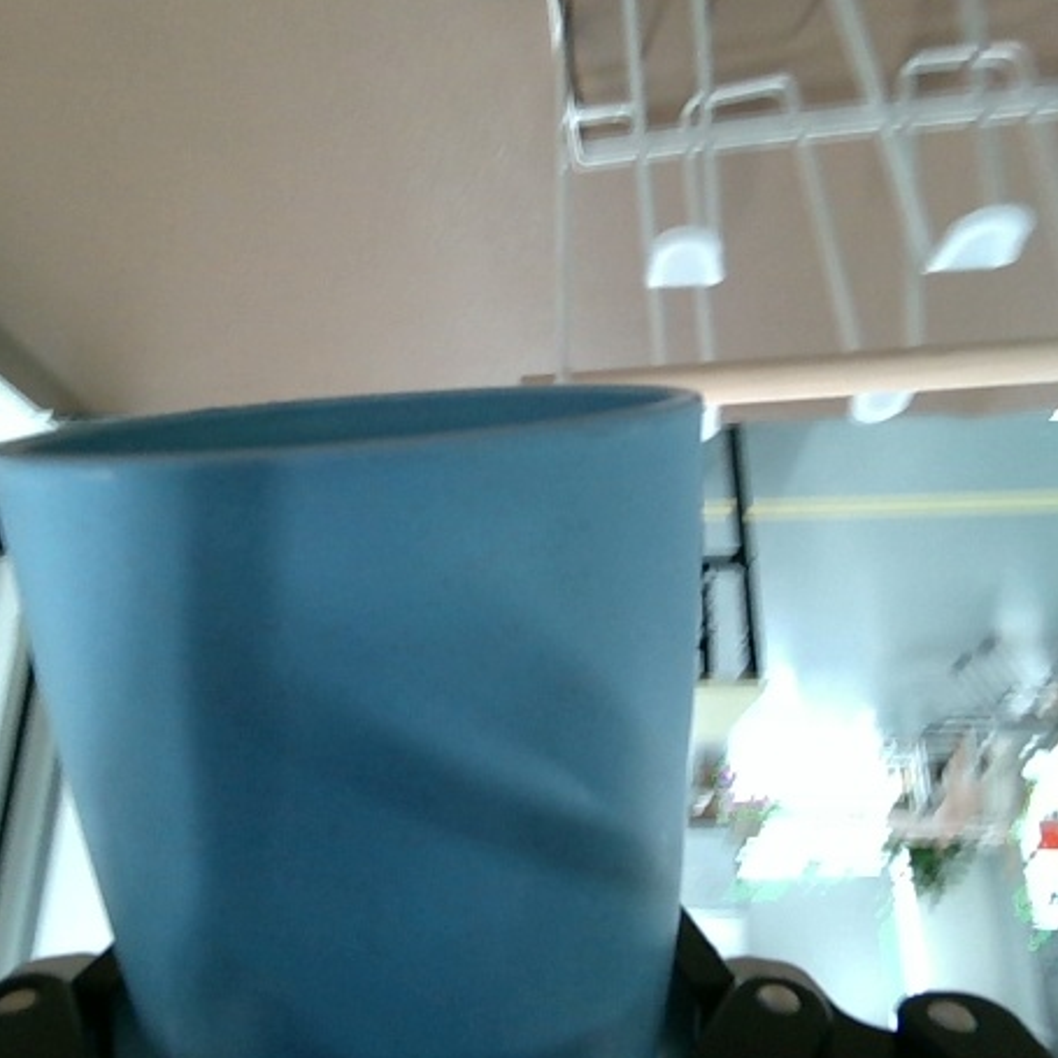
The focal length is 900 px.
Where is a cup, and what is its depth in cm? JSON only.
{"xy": [368, 745], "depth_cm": 8.0}
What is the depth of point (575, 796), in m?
0.089
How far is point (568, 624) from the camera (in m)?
0.082
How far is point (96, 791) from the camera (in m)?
0.089
